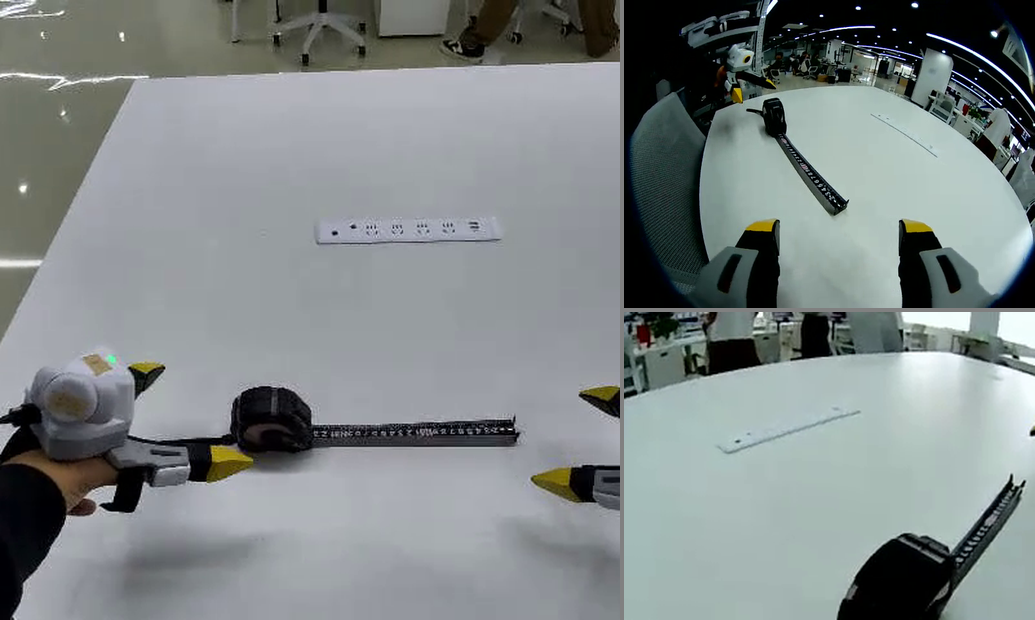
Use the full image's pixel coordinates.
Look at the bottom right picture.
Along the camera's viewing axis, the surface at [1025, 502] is 36 cm out.
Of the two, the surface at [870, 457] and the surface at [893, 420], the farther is the surface at [893, 420].
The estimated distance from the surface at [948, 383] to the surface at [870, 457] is 76 cm.
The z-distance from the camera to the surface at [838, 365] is 122 cm.
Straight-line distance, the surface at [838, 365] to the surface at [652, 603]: 115 cm.
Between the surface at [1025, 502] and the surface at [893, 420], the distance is 33 cm.
